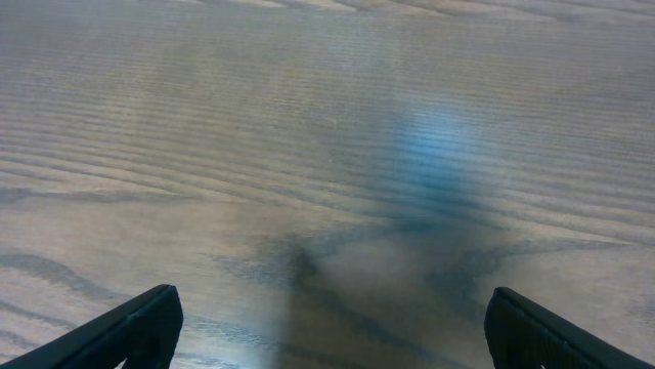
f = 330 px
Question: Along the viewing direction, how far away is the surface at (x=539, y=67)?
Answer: ~9.5 inches.

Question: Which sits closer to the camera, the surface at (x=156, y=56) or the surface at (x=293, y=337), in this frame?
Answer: The surface at (x=293, y=337).

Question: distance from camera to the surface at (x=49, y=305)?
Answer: ~7.5 inches.

